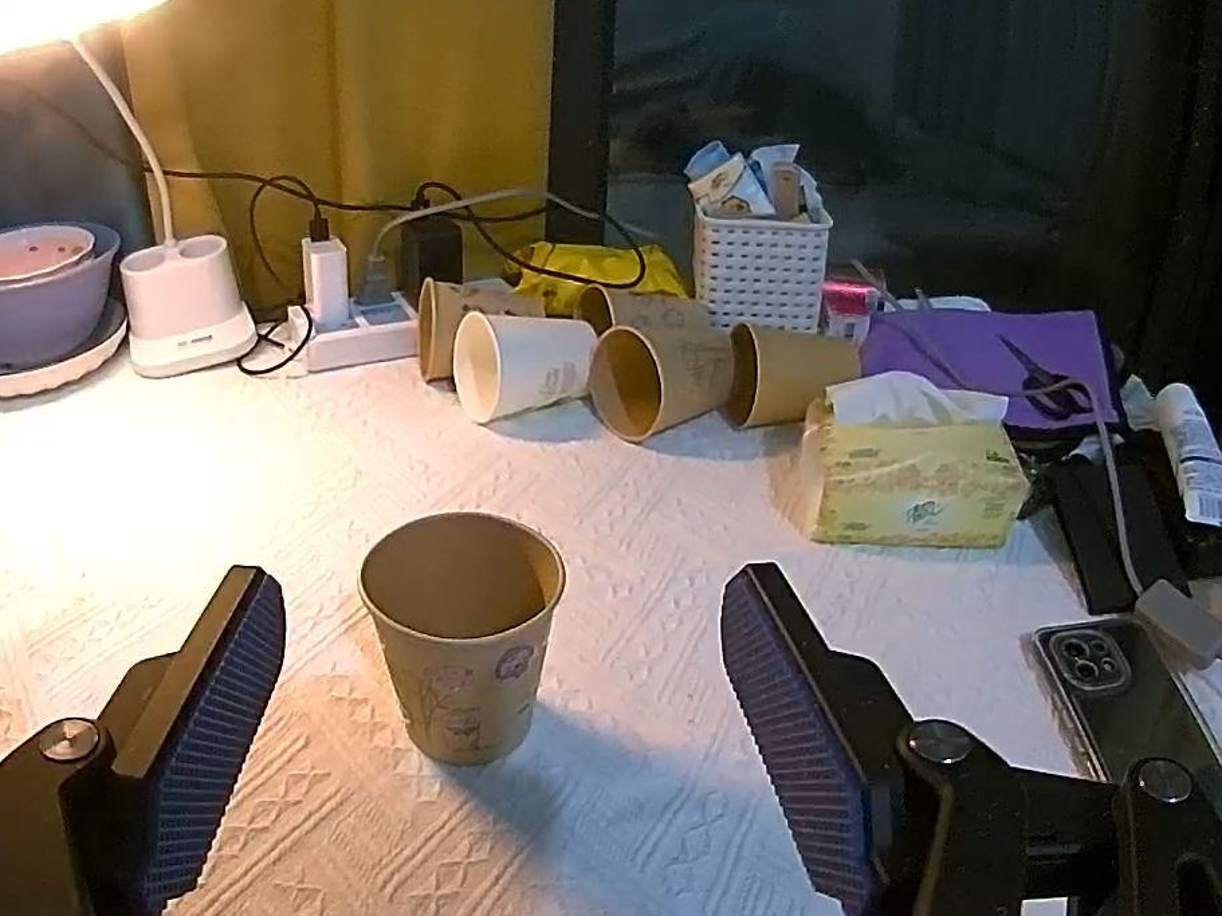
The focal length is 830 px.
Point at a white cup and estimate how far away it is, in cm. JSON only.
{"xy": [510, 361], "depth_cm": 51.7}
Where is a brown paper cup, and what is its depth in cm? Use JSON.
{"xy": [458, 592], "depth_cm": 32.2}
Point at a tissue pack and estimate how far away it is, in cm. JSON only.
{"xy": [898, 483], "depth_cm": 39.6}
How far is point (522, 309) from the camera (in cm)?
59.1
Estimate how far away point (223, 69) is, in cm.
58.5
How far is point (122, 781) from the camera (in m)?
0.07
